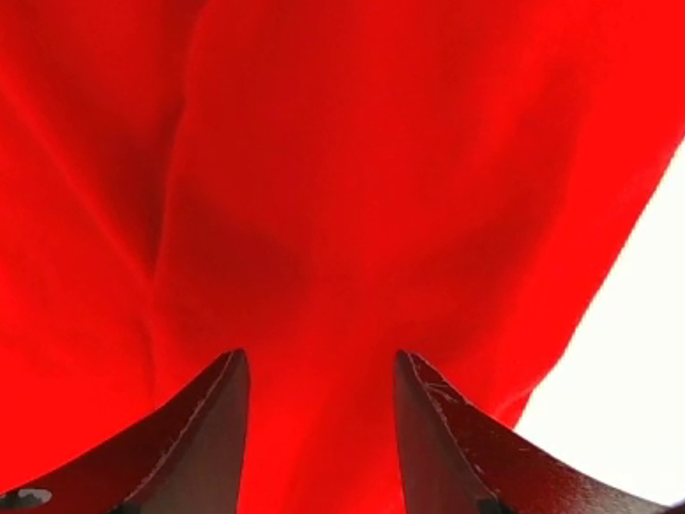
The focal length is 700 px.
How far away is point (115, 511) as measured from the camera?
6.4 centimetres

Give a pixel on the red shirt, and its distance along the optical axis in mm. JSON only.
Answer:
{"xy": [200, 117], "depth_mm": 157}

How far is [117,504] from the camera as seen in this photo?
0.07 m

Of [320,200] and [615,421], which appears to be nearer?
[320,200]

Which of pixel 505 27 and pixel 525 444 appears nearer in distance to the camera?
pixel 525 444

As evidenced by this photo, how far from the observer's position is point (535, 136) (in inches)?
5.81

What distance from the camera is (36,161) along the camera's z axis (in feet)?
0.58

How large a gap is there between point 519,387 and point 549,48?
9.1cm

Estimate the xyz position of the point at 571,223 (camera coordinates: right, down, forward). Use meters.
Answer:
(0.052, -0.008, 0.158)

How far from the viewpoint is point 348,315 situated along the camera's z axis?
0.19 metres

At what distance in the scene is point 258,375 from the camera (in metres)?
0.20

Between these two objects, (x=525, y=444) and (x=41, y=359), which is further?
(x=41, y=359)

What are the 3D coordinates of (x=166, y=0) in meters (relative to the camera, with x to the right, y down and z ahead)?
(-0.037, -0.054, 0.145)

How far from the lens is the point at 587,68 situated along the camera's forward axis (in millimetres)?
138

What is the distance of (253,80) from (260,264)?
0.05 meters

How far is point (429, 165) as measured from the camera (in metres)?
0.15

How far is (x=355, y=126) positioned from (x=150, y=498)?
10.1 centimetres

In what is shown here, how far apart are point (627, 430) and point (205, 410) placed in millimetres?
153
